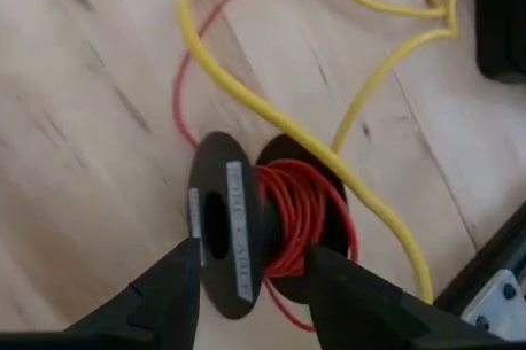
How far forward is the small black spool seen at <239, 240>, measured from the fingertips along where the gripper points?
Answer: ~0.6 in
